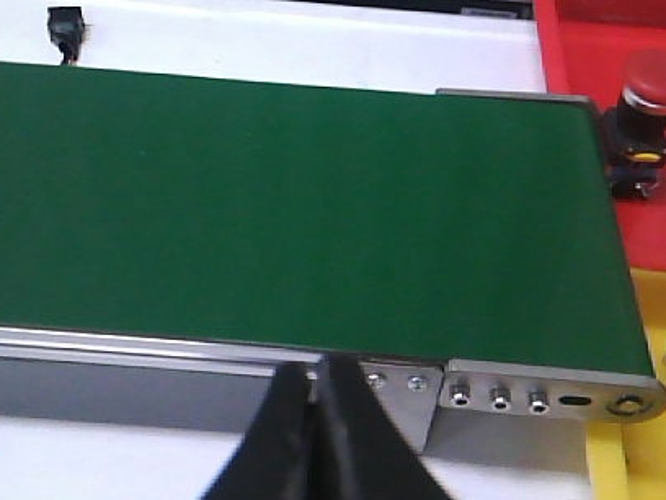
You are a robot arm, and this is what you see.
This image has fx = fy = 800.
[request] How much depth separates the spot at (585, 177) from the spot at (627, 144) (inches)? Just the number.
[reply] 2.3
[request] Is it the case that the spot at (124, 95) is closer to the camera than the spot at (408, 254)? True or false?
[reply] false
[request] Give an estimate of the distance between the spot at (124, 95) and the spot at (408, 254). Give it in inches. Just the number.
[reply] 6.2
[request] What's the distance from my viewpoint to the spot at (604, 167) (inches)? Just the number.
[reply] 14.5
